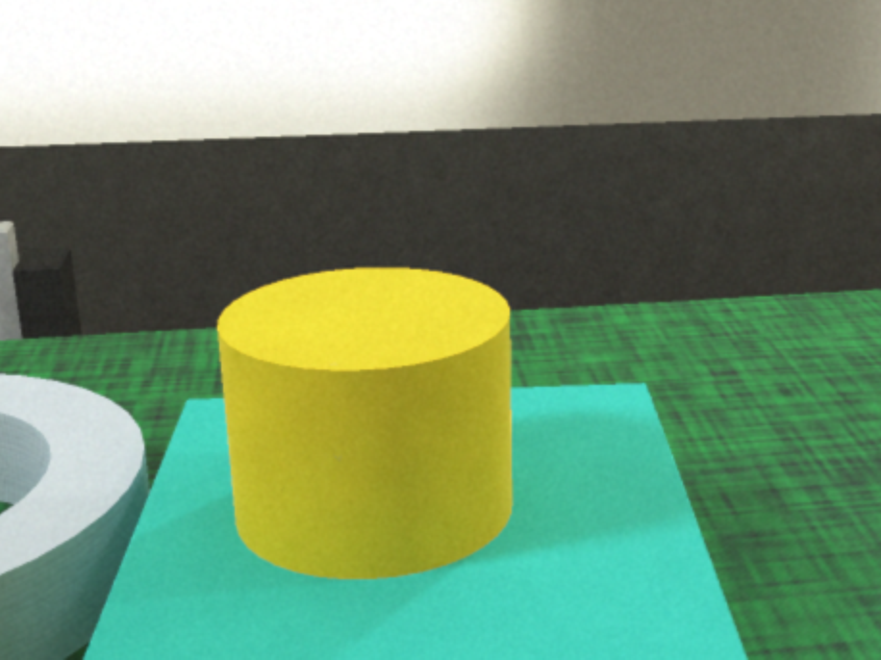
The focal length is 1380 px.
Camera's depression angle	21 degrees
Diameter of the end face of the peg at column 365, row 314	2.0 inches
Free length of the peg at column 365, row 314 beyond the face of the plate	1.5 inches
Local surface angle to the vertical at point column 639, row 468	90 degrees
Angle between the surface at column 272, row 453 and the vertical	0 degrees
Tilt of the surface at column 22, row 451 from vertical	0 degrees
